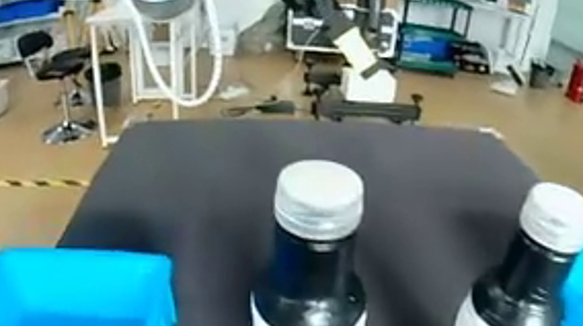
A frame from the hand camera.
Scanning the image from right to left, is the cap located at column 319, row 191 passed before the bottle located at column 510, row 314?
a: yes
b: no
b
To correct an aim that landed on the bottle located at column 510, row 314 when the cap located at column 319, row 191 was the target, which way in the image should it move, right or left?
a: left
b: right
a
